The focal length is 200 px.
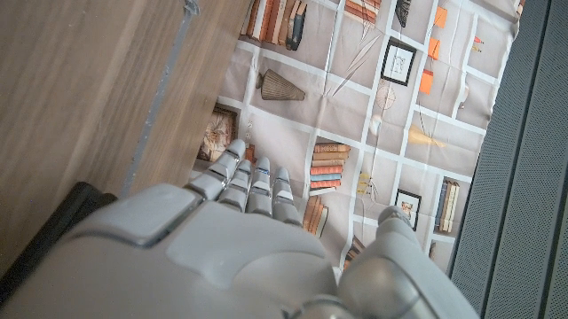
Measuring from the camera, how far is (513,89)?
1149 millimetres

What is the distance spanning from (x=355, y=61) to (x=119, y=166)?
0.60m

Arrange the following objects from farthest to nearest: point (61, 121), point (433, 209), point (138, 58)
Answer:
point (433, 209) → point (138, 58) → point (61, 121)

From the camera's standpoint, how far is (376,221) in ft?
2.05

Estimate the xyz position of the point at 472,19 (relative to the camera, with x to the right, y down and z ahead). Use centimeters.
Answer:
(60.6, -44.5, 64.6)

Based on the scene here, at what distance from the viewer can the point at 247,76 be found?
529 mm

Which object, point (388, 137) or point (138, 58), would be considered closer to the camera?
point (138, 58)

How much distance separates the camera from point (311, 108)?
565 mm

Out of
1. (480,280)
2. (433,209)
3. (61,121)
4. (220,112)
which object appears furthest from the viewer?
(480,280)

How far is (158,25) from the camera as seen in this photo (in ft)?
0.66

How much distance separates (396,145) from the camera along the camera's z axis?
2.038 ft

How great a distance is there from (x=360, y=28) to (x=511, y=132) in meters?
1.25

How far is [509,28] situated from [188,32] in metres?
1.02

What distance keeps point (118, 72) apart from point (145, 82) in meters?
0.04

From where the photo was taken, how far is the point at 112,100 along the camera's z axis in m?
0.17

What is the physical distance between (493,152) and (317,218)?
4.238 ft

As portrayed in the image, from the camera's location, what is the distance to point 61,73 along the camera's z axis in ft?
0.41

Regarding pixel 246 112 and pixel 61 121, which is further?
pixel 246 112

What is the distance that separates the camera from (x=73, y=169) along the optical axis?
15.7 cm

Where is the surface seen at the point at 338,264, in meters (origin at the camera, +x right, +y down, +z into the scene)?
(0.159, 0.282, 0.613)

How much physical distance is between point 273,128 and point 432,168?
53.9cm

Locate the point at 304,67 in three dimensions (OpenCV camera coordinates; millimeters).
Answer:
(48, -257, 554)

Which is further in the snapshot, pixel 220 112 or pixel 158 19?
pixel 220 112
